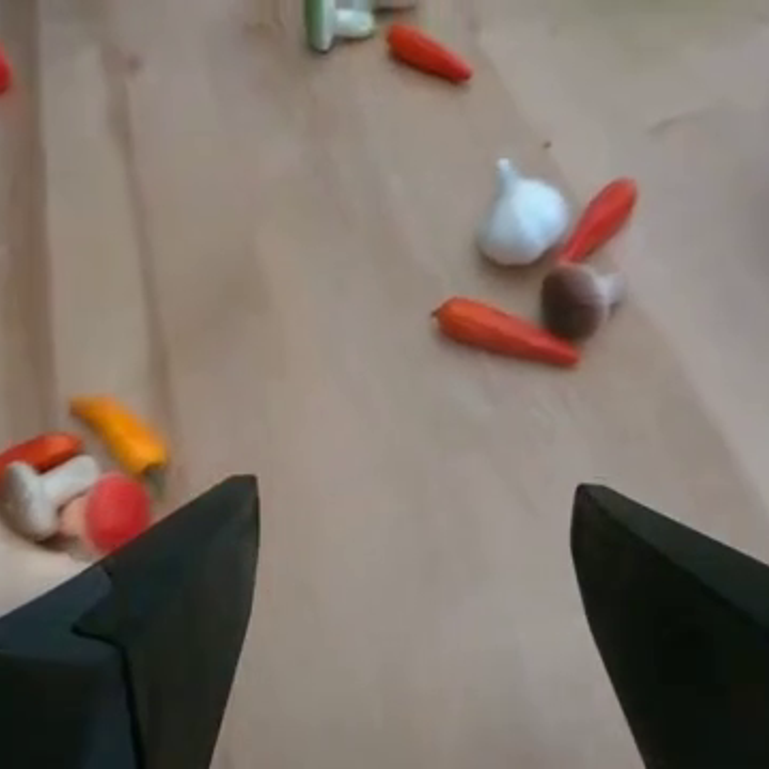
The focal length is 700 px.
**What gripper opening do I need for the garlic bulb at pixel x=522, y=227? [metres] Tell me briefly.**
Somewhere near 0.030 m.

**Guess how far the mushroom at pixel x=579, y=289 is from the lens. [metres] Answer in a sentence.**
The camera is 0.251 m from the mushroom at pixel x=579, y=289.

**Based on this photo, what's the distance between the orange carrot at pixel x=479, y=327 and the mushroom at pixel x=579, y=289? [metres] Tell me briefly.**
Around 0.038 m.

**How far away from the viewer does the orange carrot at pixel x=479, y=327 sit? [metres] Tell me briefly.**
0.262 m.

